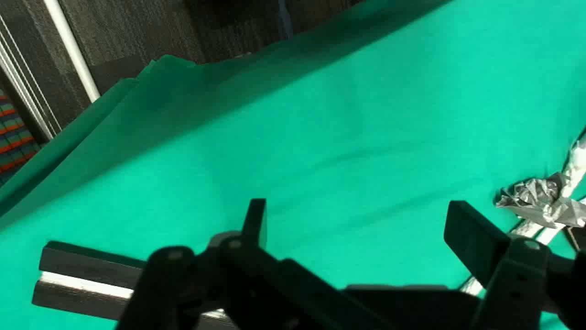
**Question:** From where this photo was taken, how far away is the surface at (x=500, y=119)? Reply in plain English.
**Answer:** 37.7 cm from the camera.

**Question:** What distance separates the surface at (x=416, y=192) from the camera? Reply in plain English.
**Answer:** I'd estimate 38.9 cm.

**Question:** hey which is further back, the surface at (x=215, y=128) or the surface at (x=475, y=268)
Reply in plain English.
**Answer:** The surface at (x=215, y=128), I'd say.

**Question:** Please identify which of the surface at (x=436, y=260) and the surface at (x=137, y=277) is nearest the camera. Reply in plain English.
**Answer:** The closer one is the surface at (x=137, y=277).

